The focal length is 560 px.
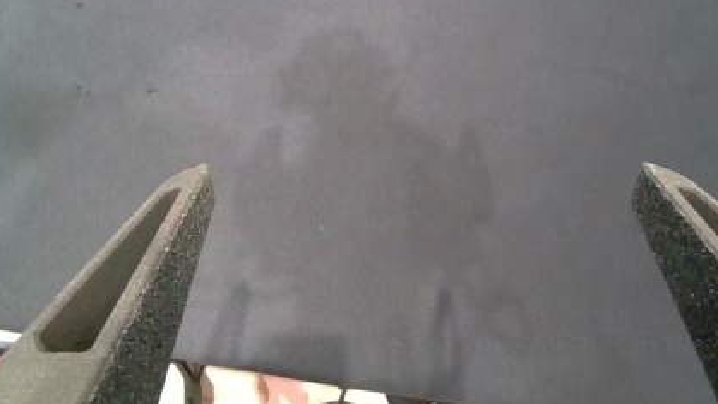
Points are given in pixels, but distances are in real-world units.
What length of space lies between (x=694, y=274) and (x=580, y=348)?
0.210 metres

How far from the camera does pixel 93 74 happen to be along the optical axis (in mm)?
278

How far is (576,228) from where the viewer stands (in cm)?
30.3

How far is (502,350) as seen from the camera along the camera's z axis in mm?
284

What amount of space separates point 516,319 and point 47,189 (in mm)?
240

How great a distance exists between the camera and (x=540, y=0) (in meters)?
0.327

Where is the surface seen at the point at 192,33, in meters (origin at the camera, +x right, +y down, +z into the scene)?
(-0.086, -0.087, 0.290)

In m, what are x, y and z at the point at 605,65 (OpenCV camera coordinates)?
(0.146, -0.081, 0.326)

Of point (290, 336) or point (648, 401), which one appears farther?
point (648, 401)

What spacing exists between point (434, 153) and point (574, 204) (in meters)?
0.084

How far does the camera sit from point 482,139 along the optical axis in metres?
0.305

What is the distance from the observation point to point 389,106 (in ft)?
0.985

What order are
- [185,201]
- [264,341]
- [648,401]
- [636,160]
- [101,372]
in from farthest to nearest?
[636,160] → [648,401] → [264,341] → [185,201] → [101,372]

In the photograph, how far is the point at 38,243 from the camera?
0.260m

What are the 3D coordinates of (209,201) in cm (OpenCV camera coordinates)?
(-3.3, 0.0, 12.3)

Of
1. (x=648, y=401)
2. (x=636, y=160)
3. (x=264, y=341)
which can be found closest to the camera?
(x=264, y=341)

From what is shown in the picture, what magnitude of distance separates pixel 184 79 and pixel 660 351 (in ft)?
0.955

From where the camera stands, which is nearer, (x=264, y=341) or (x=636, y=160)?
(x=264, y=341)

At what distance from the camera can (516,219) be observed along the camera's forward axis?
29.9cm

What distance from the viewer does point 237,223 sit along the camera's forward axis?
27.6cm

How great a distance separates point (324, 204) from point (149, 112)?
98mm

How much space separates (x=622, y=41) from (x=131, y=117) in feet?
0.925

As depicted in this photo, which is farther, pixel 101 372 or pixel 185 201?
pixel 185 201
